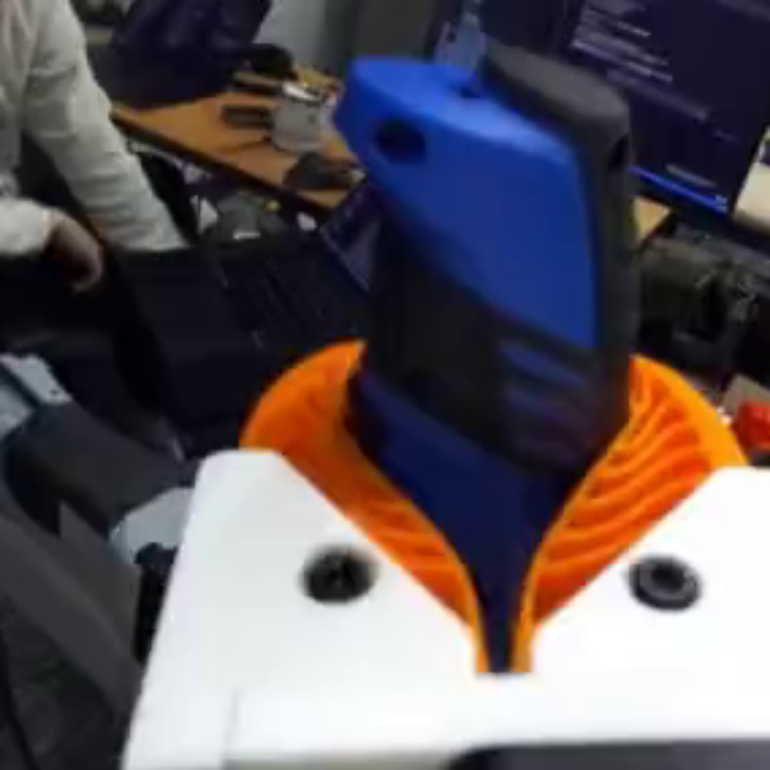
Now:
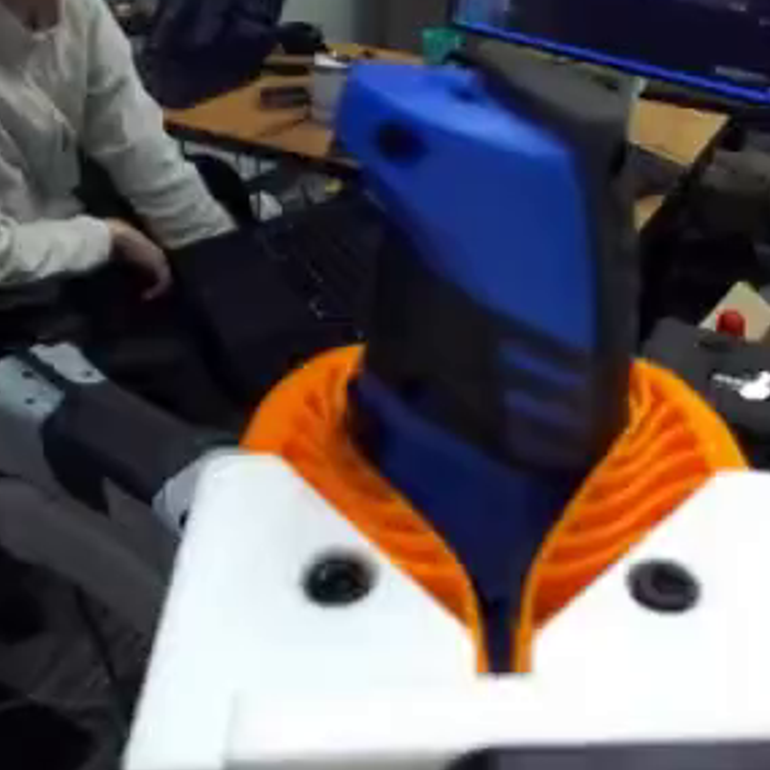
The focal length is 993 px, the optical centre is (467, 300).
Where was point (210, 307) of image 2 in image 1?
[152, 322]
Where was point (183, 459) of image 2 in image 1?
[152, 488]
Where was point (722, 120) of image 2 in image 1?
[666, 213]
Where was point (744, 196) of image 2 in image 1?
[672, 283]
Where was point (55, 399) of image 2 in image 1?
[21, 415]
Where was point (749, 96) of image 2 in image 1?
[696, 199]
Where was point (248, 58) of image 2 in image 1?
[215, 70]
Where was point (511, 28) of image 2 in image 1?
hidden
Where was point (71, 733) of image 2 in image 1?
out of view
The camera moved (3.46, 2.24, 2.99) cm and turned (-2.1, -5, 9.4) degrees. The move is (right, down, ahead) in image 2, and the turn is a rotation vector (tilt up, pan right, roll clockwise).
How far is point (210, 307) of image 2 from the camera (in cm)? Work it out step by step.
Same point in image 1: (152, 322)
Lens distortion: small
Corrected for the turn = (152, 322) rotated by (2.1, 5, -9.4) degrees = (250, 329)
Shift in x = 250 - 210 = 40 px
Pixels from centre = 250 - 467 = -217 px
Depth = (focal length * move right - pixels from centre * move ahead) / shift = (993 * 3.46 - (-217) * 2.99) / 40 = (3435.78 - (-648.83)) / 40 = 4084.61 / 40 = 102.1 cm
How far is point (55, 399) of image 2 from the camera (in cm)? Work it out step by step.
Same point in image 1: (21, 415)
Lens distortion: small
Corrected for the turn = (21, 415) rotated by (2.1, 5, -9.4) degrees = (143, 437)
Shift in x = 143 - 55 = 88 px
Pixels from centre = 143 - 467 = -324 px
Depth = (focal length * move right - pixels from centre * move ahead) / shift = (993 * 3.46 - (-324) * 2.99) / 88 = (3435.78 - (-968.76)) / 88 = 4404.54 / 88 = 50.1 cm
